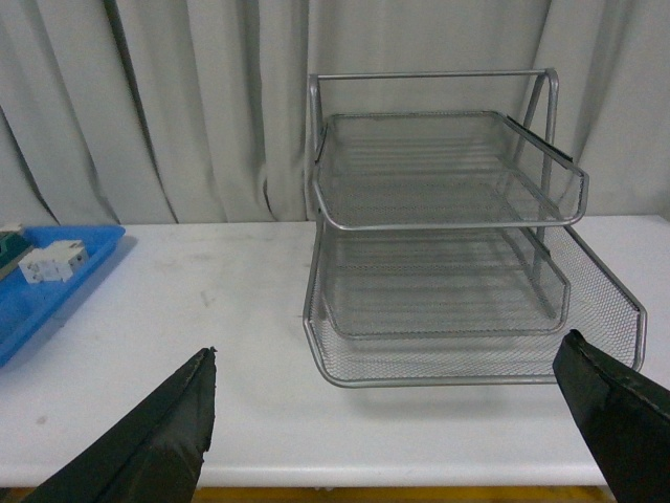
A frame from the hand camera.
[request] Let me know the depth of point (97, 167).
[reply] about 0.670 meters
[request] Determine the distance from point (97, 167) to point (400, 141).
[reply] about 0.488 meters
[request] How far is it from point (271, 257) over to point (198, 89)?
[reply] about 0.269 meters
